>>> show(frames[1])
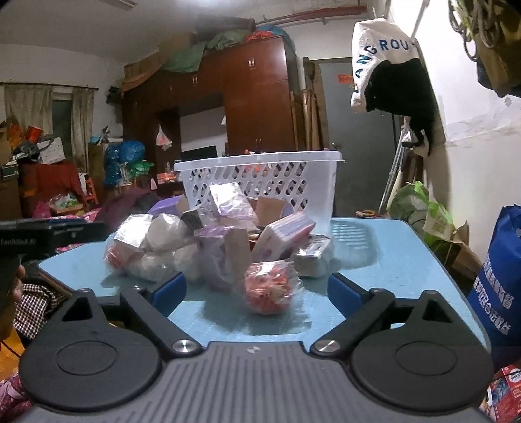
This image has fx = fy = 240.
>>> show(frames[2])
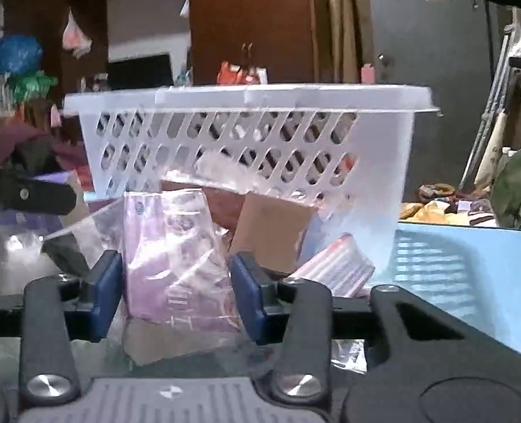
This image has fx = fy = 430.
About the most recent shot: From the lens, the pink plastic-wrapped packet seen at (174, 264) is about 5.0in away.
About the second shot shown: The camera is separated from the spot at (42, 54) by 114.7in.
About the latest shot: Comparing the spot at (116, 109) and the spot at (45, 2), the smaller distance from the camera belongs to the spot at (116, 109).
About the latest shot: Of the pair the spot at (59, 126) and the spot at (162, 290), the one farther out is the spot at (59, 126).
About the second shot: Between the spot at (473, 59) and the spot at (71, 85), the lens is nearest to the spot at (473, 59).
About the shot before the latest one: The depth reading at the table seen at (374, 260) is 10.3in.
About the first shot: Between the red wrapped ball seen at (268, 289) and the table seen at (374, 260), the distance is 6.1in.
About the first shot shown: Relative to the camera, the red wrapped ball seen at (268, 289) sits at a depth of 6.9in.
